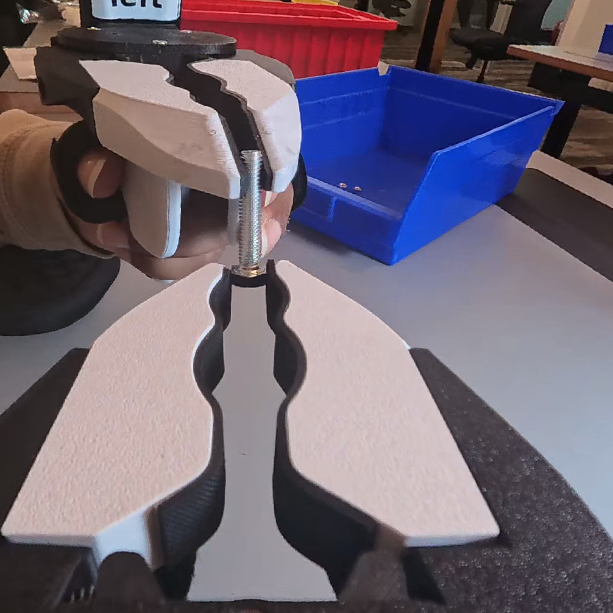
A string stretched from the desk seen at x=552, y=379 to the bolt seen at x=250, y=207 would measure 278 mm.
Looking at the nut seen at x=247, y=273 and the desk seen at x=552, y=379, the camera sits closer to the nut.
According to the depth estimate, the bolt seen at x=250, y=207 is 121 mm from the camera.
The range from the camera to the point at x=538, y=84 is 2172 mm.
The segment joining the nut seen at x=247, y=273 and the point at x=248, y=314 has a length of 219 mm.
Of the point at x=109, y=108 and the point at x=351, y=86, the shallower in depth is the point at x=109, y=108.
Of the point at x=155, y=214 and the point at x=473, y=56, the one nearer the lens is the point at x=155, y=214.
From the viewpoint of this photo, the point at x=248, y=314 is 344 mm away.
